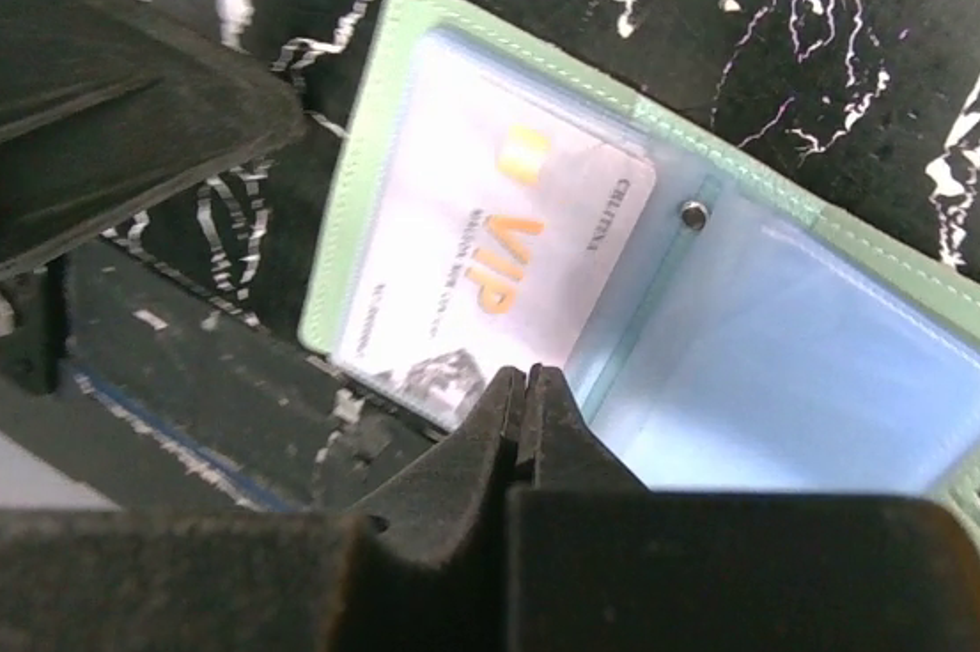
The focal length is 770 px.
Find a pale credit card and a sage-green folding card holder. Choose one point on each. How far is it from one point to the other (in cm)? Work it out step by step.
Pale credit card: pixel (516, 186), depth ≈ 16.5 cm
Sage-green folding card holder: pixel (793, 360), depth ≈ 16.0 cm
Difference across the image ≈ 6.9 cm
Depth difference = 16.5 - 16.0 = 0.5 cm
Total distance = √(difference across the image² + depth difference²) = √(6.9² + 0.5²) = 6.9 cm
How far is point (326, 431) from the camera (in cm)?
24.2
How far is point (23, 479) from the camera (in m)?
0.329
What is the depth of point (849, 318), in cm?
15.3
